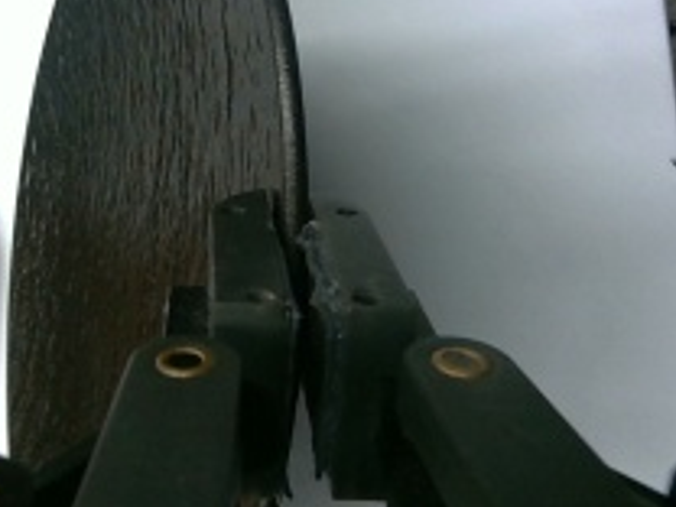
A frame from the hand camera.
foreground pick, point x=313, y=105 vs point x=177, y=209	point x=177, y=209
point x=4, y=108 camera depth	11.3 in
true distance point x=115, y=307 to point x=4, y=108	6.2 in
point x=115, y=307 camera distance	7.1 in
